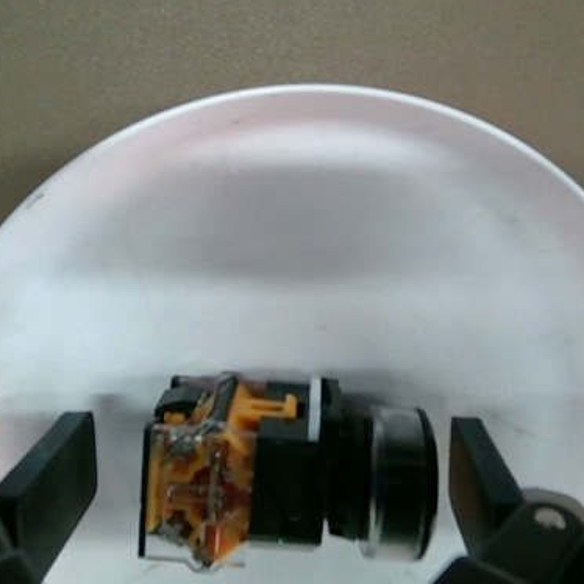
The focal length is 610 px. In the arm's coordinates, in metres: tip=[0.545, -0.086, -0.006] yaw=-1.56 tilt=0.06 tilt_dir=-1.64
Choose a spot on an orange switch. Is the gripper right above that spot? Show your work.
Orange switch: at (283, 483)
Where the gripper would land: (277, 431)
Gap right in the picture ~ 0.002 m
Gap up in the picture ~ 0.003 m
Picture right, in the arm's axes = (cos(yaw), sin(yaw)) = (cos(-1.56), sin(-1.56)) = (0.011, -1.000)
Picture up, in the arm's axes = (-sin(yaw), cos(yaw)) = (1.000, 0.011)
Move = gap right * picture right + gap up * picture up = 0.002 * (0.011, -1.000) + 0.003 * (1.000, 0.011) = (0.003, -0.002) m
Target = tip + move = (0.545, -0.086) + (0.003, -0.002) = (0.548, -0.088) m
Length of the move = sqrt(0.003**2 + (-0.002)**2) = 0.004 m
Lined up (within 0.02 m)? 0.004 < 0.02, so yes
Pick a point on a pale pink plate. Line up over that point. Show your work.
Pale pink plate: at (314, 241)
Where the gripper would land: (277, 431)
Gap right in the picture ~ 0.011 m
Gap up in the picture ~ 0.053 m
Picture right, in the arm's axes = (cos(yaw), sin(yaw)) = (cos(-1.56), sin(-1.56)) = (0.011, -1.000)
Picture up, in the arm's axes = (-sin(yaw), cos(yaw)) = (1.000, 0.011)
Move = gap right * picture right + gap up * picture up = 0.011 * (0.011, -1.000) + 0.053 * (1.000, 0.011) = (0.053, -0.010) m
Target = tip + move = (0.545, -0.086) + (0.053, -0.010) = (0.598, -0.096) m
Length of the move = sqrt(0.053**2 + (-0.010)**2) = 0.054 m
Lined up before moving (within 0.02 m)? 0.054 >= 0.02, so no
